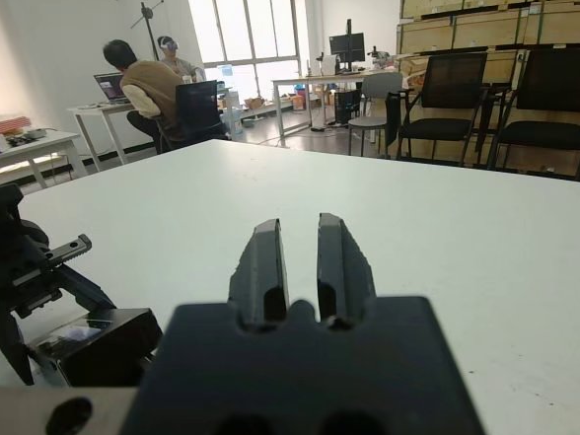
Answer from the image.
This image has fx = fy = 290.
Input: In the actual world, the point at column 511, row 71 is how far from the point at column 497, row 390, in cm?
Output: 248.5 cm
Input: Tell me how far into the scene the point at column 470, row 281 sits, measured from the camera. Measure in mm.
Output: 265 mm
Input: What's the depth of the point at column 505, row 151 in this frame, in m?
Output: 1.931 m
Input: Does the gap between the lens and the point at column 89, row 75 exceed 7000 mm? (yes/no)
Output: No
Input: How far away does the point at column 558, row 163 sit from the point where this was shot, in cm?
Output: 175.8 cm
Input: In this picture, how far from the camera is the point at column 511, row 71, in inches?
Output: 76.1 in
